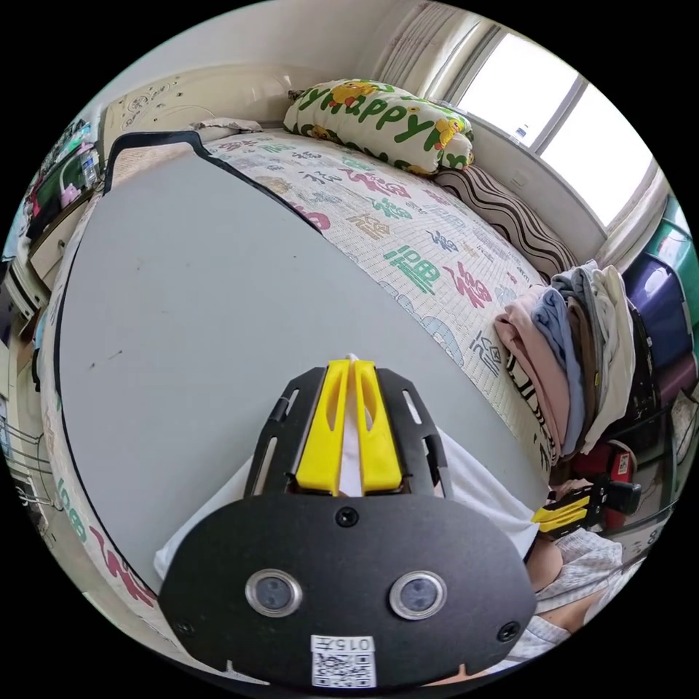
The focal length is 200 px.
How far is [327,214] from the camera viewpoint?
0.306m

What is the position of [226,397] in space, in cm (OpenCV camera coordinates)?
(-10.0, 3.3, 14.3)

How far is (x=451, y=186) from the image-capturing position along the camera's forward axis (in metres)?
0.710

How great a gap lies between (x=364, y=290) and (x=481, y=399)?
19.2 cm

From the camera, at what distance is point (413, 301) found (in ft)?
0.859

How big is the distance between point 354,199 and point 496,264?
40.9 centimetres

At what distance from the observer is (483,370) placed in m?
0.250

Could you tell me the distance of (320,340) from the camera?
0.189 meters

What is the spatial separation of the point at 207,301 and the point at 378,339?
0.181 m

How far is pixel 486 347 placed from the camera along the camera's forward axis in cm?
27.2

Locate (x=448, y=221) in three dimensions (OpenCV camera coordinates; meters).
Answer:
(0.272, -0.377, 0.466)

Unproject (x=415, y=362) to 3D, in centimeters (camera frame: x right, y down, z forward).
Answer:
(6.7, 0.7, 20.9)

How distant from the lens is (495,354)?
274 mm

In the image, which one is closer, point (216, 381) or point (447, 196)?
point (216, 381)

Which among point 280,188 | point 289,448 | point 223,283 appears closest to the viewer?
point 289,448

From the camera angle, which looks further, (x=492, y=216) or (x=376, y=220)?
(x=492, y=216)

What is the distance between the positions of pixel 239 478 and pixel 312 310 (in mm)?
163

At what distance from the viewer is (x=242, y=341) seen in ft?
0.546

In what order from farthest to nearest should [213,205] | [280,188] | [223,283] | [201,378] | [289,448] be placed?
[280,188] → [213,205] → [223,283] → [201,378] → [289,448]

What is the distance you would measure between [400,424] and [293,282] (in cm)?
18.8

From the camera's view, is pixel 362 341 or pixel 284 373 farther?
pixel 362 341

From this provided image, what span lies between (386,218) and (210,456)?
456 millimetres

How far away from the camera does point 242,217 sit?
9.58 inches
